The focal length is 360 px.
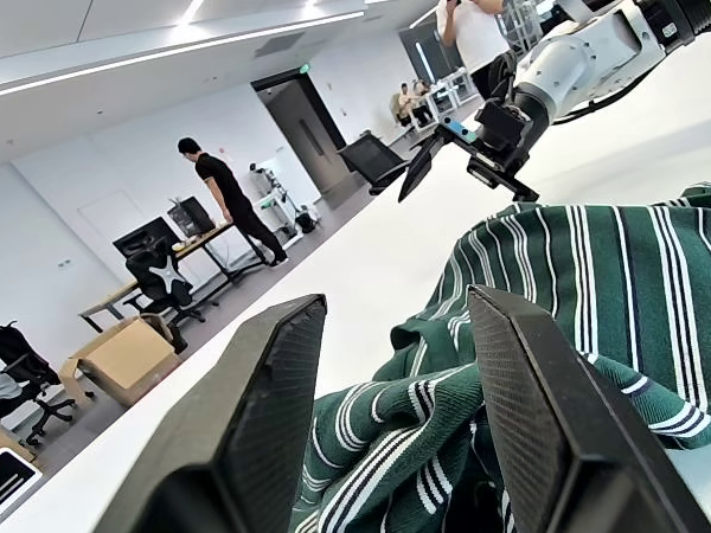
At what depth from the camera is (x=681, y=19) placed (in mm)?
274

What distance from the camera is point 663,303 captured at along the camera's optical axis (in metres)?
0.161

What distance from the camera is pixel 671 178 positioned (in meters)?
0.317

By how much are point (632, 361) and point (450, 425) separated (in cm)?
9.8

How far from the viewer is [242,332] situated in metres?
0.075

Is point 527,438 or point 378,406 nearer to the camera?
point 527,438

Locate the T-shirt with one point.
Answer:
(456, 454)

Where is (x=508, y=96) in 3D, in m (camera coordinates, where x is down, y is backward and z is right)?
(-0.154, -0.328, 0.140)

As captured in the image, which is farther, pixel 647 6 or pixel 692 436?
pixel 647 6

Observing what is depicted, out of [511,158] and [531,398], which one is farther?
[511,158]

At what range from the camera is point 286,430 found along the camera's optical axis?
0.228 ft

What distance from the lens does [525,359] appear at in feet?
0.204

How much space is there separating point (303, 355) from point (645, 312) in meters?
0.169

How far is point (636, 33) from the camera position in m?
0.288

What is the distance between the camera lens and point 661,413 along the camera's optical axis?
0.119 meters

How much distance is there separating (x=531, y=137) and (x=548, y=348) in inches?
12.25

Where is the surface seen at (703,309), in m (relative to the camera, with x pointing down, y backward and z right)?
(0.019, -0.152, 0.157)

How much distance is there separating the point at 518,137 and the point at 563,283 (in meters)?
0.141
